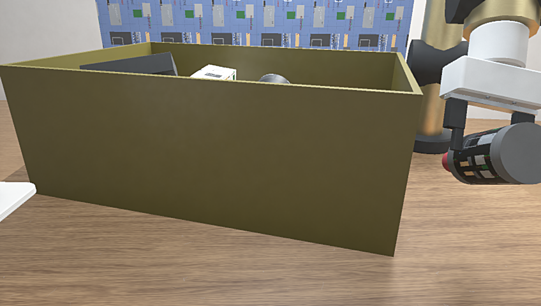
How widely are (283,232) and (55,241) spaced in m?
0.320

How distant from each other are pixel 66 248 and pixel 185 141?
0.217m

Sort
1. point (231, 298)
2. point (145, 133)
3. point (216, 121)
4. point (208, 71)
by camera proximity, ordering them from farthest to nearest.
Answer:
point (208, 71)
point (145, 133)
point (216, 121)
point (231, 298)

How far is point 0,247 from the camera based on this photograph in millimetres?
479

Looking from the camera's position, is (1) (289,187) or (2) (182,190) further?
(2) (182,190)

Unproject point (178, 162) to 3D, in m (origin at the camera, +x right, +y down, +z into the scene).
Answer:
(-0.132, 0.013, 0.508)

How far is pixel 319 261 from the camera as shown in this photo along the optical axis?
46.2 centimetres

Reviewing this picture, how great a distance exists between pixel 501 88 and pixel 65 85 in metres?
0.578

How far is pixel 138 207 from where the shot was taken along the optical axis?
1.841 ft

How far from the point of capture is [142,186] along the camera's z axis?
0.543 m

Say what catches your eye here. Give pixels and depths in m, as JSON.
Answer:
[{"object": "bottle", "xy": [498, 156], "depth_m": 0.366}]

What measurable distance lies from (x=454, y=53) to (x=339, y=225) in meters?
0.493

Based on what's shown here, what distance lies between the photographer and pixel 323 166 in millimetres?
449

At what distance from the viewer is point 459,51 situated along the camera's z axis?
0.734 meters

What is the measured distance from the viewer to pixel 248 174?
1.587 ft

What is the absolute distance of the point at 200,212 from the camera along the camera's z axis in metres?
0.531

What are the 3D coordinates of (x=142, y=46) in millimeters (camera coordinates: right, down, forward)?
(-308, -255, 849)

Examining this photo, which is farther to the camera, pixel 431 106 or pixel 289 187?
pixel 431 106
